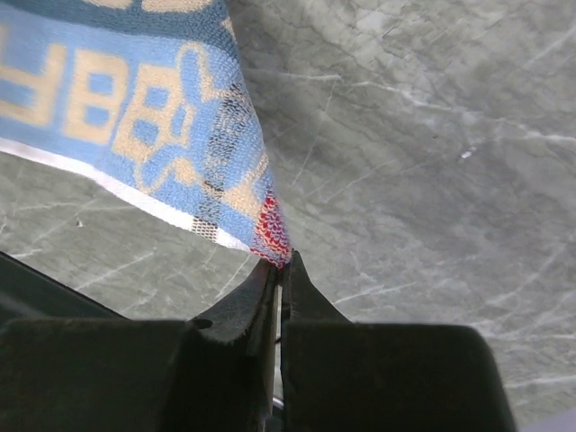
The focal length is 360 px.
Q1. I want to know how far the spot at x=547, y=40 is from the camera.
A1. Approx. 163 mm.

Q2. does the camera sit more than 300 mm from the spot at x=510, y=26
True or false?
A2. False.

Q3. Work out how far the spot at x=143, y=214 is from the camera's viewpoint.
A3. Approx. 243 mm.

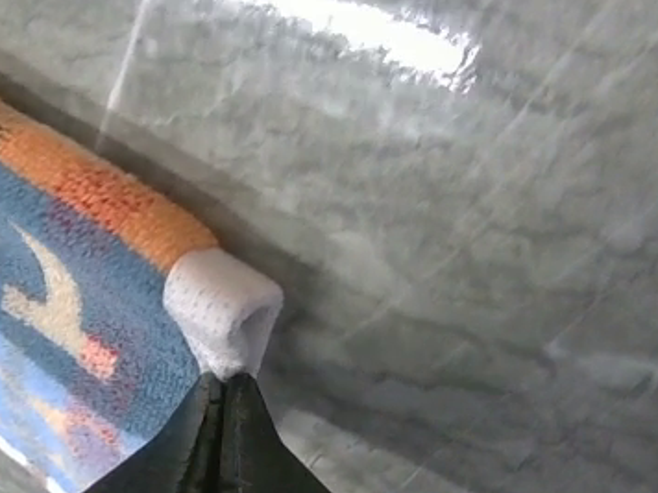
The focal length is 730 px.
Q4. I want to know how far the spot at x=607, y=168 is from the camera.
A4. Approx. 98 mm.

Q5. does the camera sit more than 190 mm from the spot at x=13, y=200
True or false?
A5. False.

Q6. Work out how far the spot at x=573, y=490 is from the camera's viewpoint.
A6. Approx. 125 mm.

